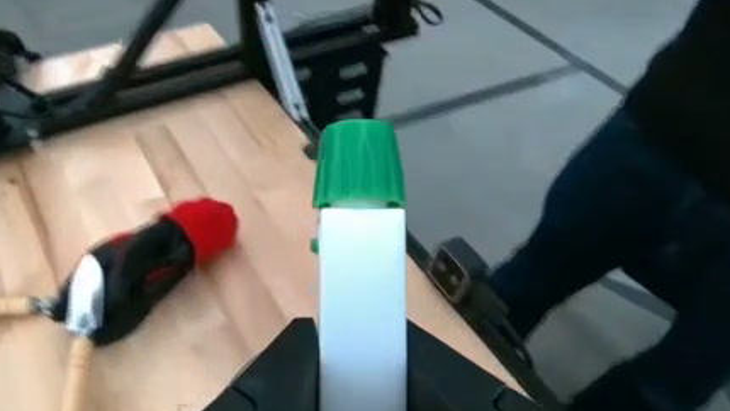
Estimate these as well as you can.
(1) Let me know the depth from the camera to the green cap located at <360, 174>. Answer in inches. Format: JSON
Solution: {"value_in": 3.4}
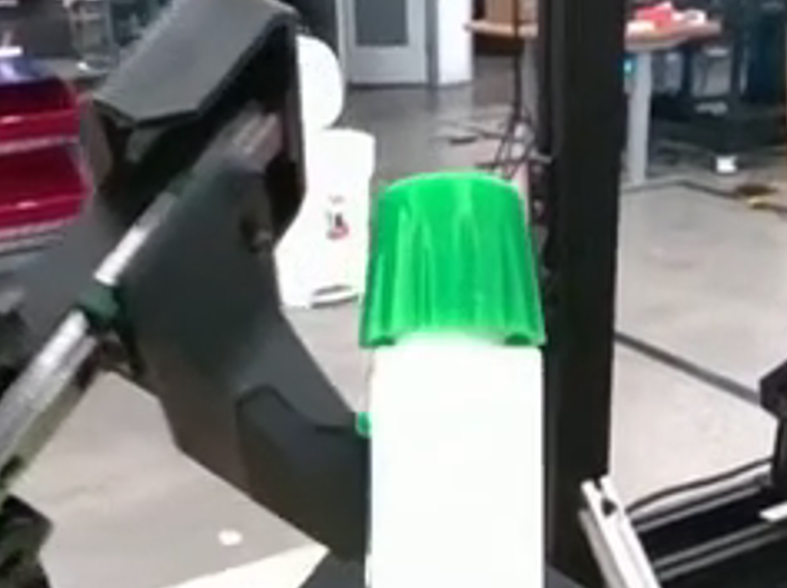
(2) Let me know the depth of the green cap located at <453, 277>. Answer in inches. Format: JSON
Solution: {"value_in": 3.4}
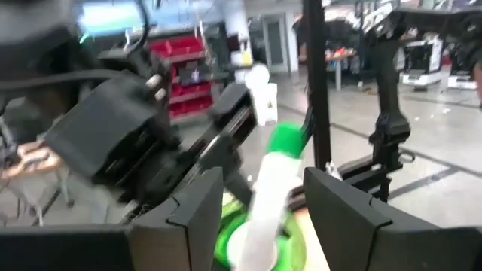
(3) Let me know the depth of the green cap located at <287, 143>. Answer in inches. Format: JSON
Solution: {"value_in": 4.1}
